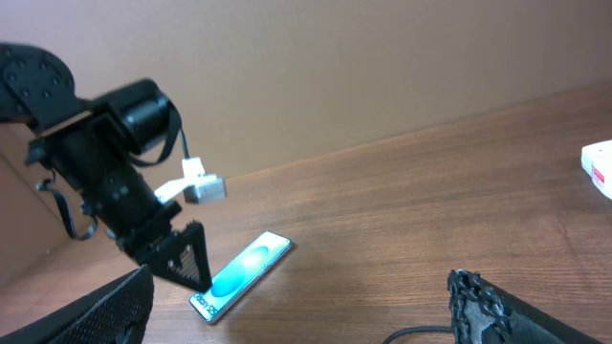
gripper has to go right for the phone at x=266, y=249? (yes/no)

no

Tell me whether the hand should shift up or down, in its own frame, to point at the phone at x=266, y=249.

down

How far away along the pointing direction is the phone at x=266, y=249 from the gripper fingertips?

27.7 cm

